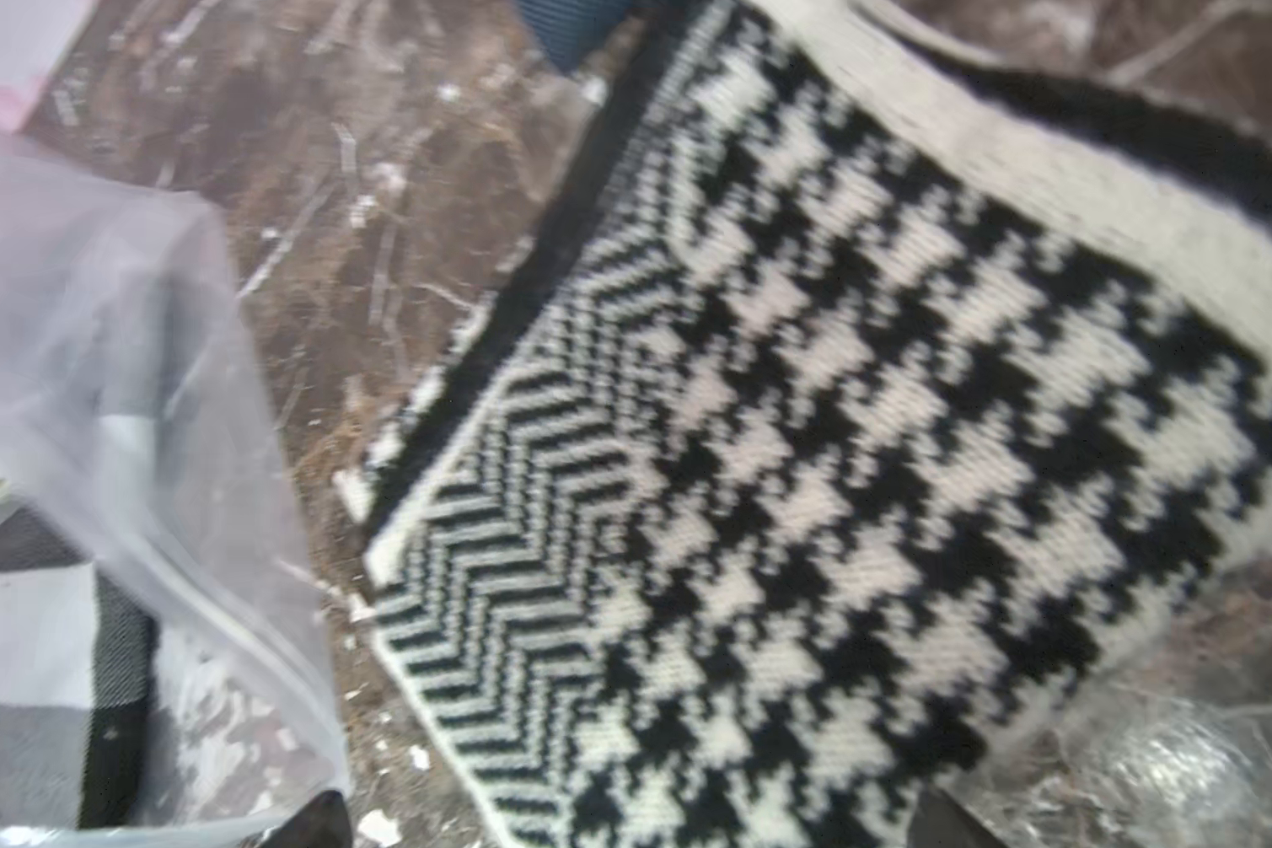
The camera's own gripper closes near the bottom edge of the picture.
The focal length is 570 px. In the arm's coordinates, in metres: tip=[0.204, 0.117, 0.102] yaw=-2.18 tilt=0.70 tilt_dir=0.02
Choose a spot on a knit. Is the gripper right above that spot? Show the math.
Knit: at (893, 385)
Going straight down, the gripper lands at: (718, 739)
Offset right in the picture ≈ 0.042 m
Offset up in the picture ≈ 0.078 m
Picture right, in the arm's axes = (cos(yaw), sin(yaw)) = (cos(-2.18), sin(-2.18)) = (-0.572, -0.820)
Picture up, in the arm's axes = (-sin(yaw), cos(yaw)) = (0.820, -0.572)
Move = offset right × picture right + offset up × picture up = 0.042 × (-0.572, -0.820) + 0.078 × (0.820, -0.572) = (0.040, -0.079) m
New position = tip + move = (0.204, 0.117) + (0.040, -0.079) = (0.244, 0.038) m
Length of the move = √(0.040² + (-0.079)²) = 0.089 m
Lined up (within 0.02 m)? 0.089 ≥ 0.02, so no
